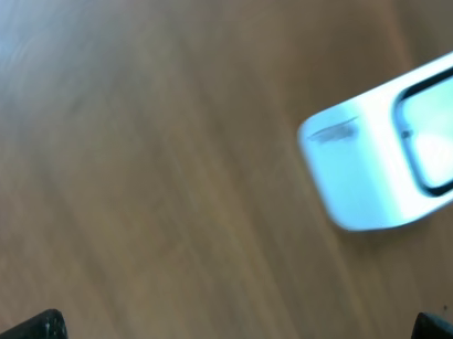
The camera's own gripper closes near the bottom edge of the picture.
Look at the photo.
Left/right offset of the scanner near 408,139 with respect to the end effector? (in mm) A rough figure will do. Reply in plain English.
Compared with the fingertips, the scanner near 408,139 sits off to the side by 105 mm to the right.

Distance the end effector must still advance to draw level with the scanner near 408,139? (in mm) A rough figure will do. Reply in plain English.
Looking down the gripper's axis, the fingertips are behind the scanner near 408,139 by 147 mm.

